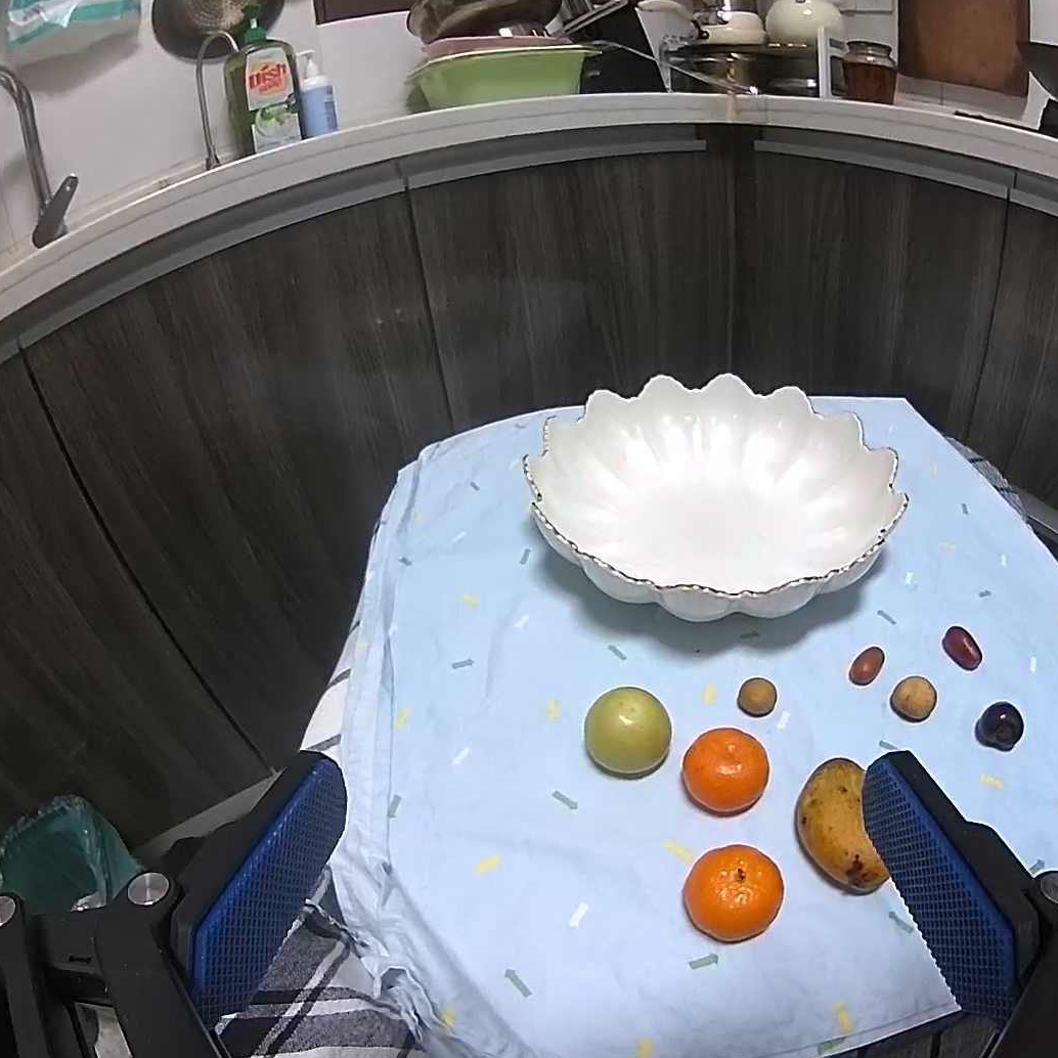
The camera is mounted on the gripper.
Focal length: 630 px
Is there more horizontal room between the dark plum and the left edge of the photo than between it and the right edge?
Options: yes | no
yes

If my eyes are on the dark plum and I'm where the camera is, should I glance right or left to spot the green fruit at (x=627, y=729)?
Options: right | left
left

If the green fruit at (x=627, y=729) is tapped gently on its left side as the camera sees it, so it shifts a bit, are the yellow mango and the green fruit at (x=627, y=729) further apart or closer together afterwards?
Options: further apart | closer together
closer together

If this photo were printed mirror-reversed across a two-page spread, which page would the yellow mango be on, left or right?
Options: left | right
left

